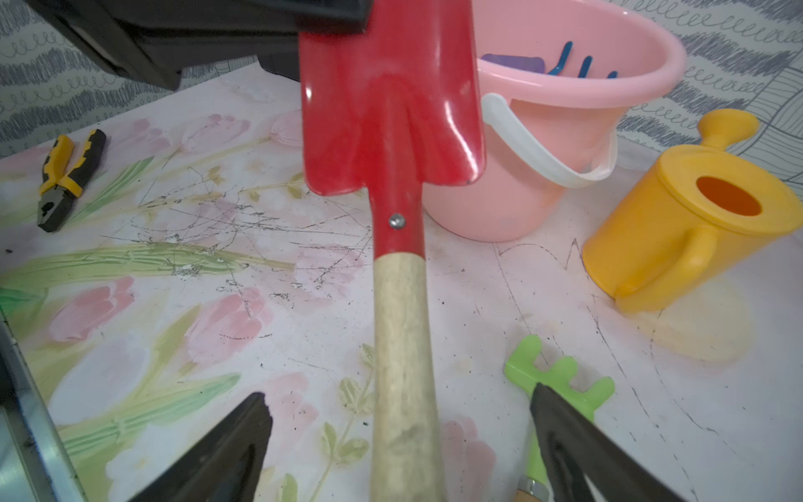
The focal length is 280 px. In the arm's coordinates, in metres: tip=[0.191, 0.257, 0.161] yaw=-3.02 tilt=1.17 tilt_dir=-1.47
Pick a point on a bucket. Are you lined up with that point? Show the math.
Bucket: pixel (550, 117)
Where the gripper would land if it went straight down: (399, 405)
Offset right in the image ≈ 0.097 m
Offset up in the image ≈ 0.157 m
Image right, in the arm's axes = (cos(yaw), sin(yaw)) = (cos(-3.02), sin(-3.02)) = (-0.993, -0.121)
Image up, in the arm's axes = (-sin(yaw), cos(yaw)) = (0.121, -0.993)
Move = offset right × image right + offset up × image up = 0.097 × (-0.993, -0.121) + 0.157 × (0.121, -0.993) = (-0.077, -0.168) m
Goal = tip + move = (0.191, 0.257) + (-0.077, -0.168) = (0.114, 0.089) m
Distance to move = √((-0.077)² + (-0.168)²) = 0.185 m
Lined up (within 0.02 m)? 0.185 ≥ 0.02, so no
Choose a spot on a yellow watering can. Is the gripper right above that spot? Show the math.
Yellow watering can: pixel (707, 208)
Where the gripper would land if it went straight down: (399, 405)
Offset right in the image ≈ 0.222 m
Offset up in the image ≈ 0.130 m
Image right, in the arm's axes = (cos(yaw), sin(yaw)) = (cos(-3.02), sin(-3.02)) = (-0.993, -0.121)
Image up, in the arm's axes = (-sin(yaw), cos(yaw)) = (0.121, -0.993)
Move = offset right × image right + offset up × image up = 0.222 × (-0.993, -0.121) + 0.130 × (0.121, -0.993) = (-0.205, -0.156) m
Goal = tip + move = (0.191, 0.257) + (-0.205, -0.156) = (-0.014, 0.101) m
Distance to move = √((-0.205)² + (-0.156)²) = 0.258 m
Lined up (within 0.02 m)? 0.258 ≥ 0.02, so no
